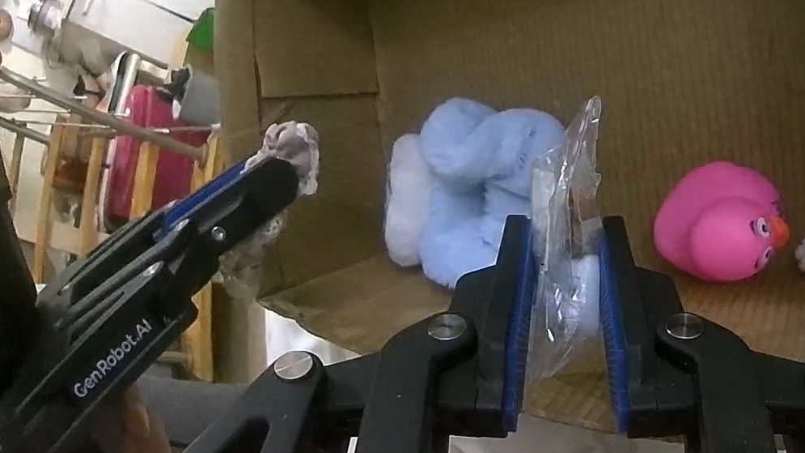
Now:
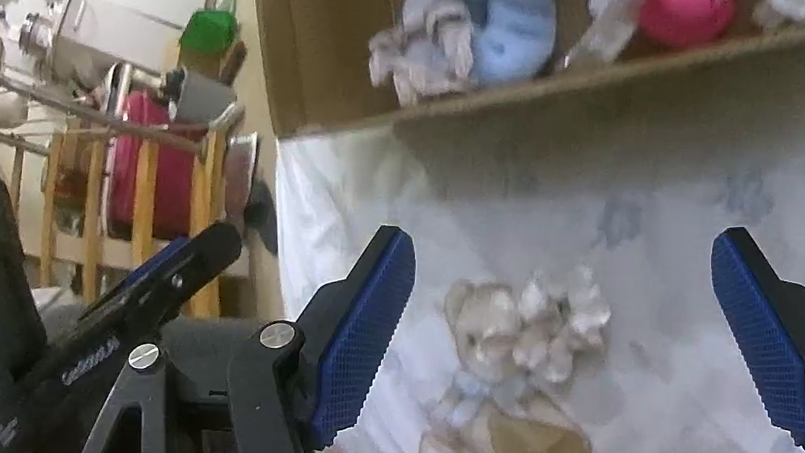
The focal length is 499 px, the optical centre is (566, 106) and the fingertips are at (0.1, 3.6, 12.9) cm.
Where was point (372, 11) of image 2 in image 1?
[358, 142]
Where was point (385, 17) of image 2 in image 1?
[374, 149]
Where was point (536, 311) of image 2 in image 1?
out of view
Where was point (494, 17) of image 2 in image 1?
[492, 209]
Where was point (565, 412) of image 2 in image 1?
out of view
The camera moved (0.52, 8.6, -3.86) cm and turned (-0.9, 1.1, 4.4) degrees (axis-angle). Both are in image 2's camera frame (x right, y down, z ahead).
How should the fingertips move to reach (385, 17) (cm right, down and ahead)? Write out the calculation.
Match in image 1: (374, 149)
Lens distortion: small
With the camera's turn undone = (374, 149) rotated by (0.9, -1.1, -4.4) degrees = (367, 156)
Shift in y = 156 - 17 = 139 px
Pixels from centre = 156 - 106 = 50 px
Depth = (focal length * move down - pixels from centre * move ahead) / shift = (499 * 8.6 - 50 * (-3.86)) / 139 = (4291.4 - (-193)) / 139 = 4484.4 / 139 = 32.3 cm
Right of the camera ~ -12.4 cm
Down from the camera ~ -6.1 cm
From the fingertips = (right, down, depth) - fingertips = (-12.4, -6.1, 32.3) - (0.1, 3.6, 12.9) = (-12.5, -9.7, 19.4) cm
Between the fingers? no
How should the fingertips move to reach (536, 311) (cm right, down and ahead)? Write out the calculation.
Match in image 1: out of view, so can't triangulate
Depth by eye ~ 19.9 cm
Right of the camera ~ -1.3 cm
Down from the camera ~ 8.7 cm
From the fingertips = (right, down, depth) - fingertips = (-1.3, 8.7, 19.9) - (0.1, 3.6, 12.9) = (-1.4, 5.1, 7.0) cm
Between the fingers? no
